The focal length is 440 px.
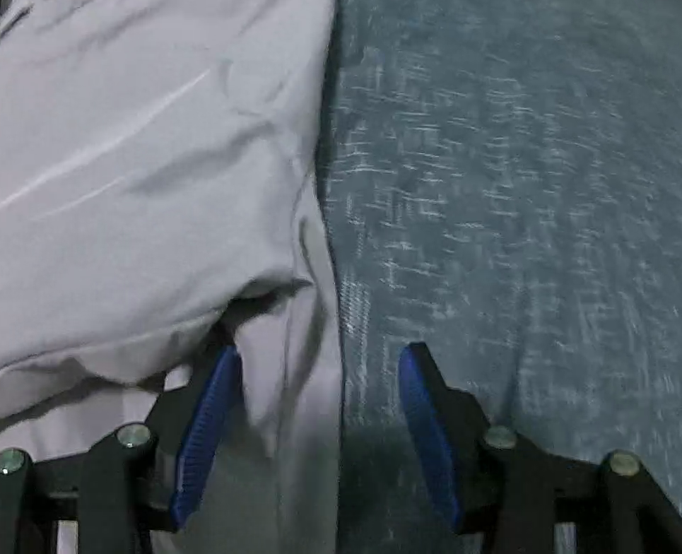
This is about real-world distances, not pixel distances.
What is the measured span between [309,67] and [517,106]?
4.83 inches

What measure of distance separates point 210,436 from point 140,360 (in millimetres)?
33

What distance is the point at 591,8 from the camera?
1.014 ft

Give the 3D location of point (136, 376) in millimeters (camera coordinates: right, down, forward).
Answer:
(-56, 29, 109)

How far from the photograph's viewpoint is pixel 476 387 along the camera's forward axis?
14.2cm

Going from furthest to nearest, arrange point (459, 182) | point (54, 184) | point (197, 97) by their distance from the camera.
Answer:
point (459, 182), point (197, 97), point (54, 184)

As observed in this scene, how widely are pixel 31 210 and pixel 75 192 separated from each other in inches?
0.72

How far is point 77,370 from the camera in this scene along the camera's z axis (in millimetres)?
102

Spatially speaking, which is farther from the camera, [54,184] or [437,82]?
[437,82]

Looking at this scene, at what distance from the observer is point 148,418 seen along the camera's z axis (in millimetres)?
83

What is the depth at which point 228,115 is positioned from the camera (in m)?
0.144

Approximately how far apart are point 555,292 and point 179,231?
0.143 meters

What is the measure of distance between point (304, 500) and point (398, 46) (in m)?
0.229

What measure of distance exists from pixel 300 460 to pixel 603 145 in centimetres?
22.6

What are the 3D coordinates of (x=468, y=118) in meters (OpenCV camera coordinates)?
(0.065, -0.079, 0.201)

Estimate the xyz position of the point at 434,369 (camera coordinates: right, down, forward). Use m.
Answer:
(0.023, 0.023, 0.104)

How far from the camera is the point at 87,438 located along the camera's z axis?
103 mm

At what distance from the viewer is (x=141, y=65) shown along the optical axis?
0.160 metres

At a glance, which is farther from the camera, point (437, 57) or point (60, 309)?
point (437, 57)

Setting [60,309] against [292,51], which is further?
[292,51]

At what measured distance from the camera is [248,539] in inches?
3.91

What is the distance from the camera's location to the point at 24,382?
0.096m

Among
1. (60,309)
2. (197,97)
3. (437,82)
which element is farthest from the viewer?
(437,82)
